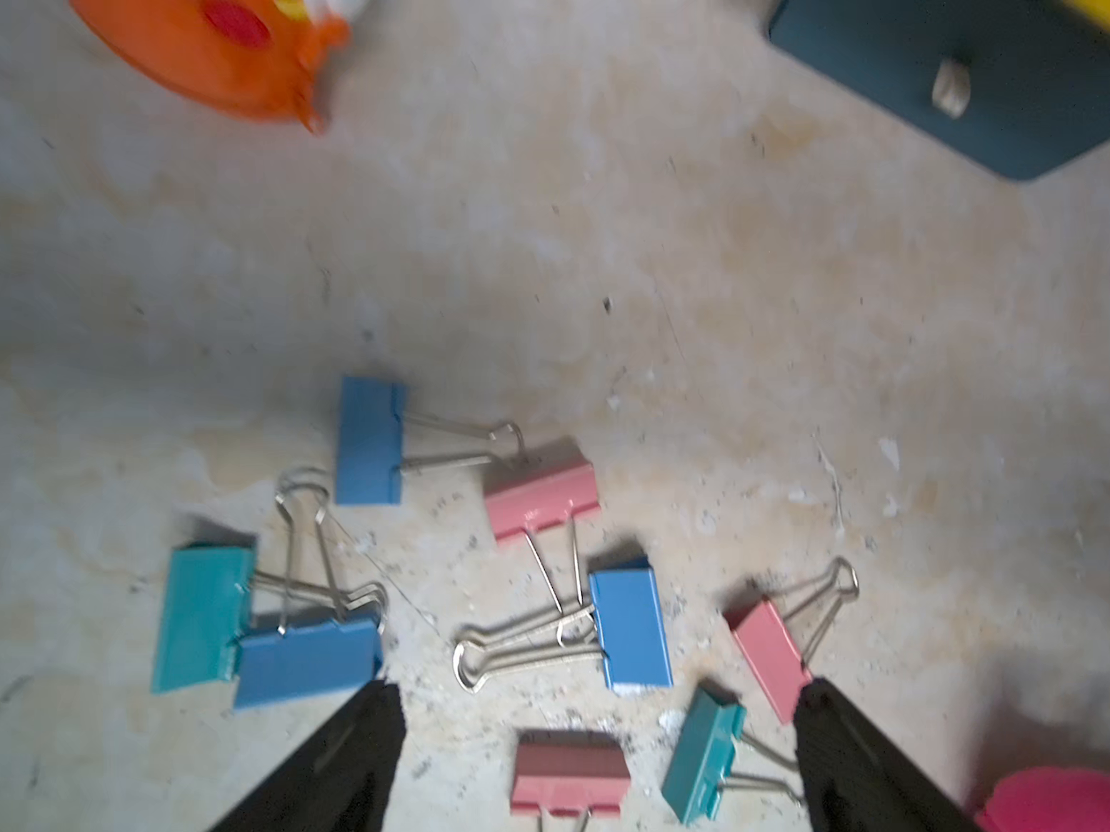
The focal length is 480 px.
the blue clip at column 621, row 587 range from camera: 0.219 metres
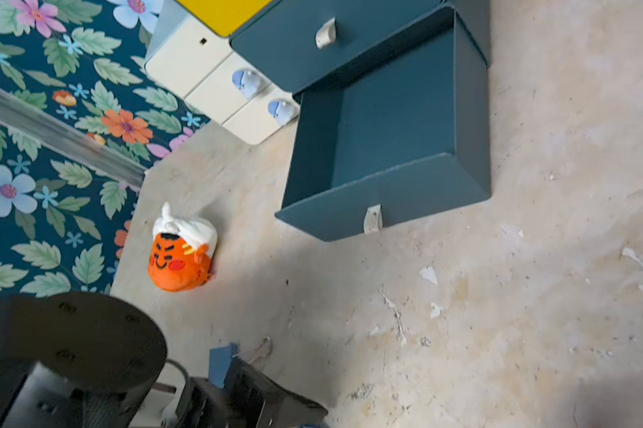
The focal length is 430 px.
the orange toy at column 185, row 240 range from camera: 0.533 metres
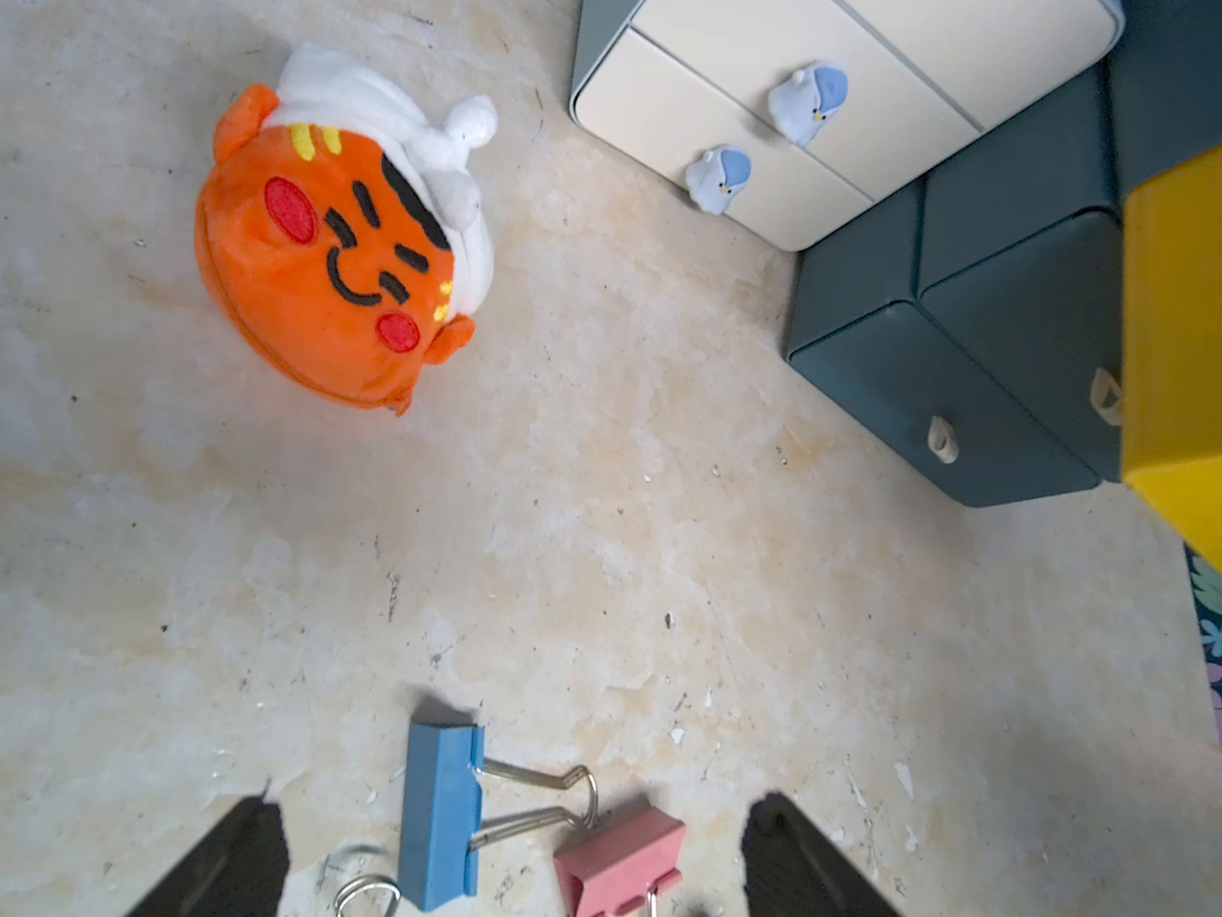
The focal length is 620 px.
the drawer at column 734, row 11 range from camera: 0.261 metres
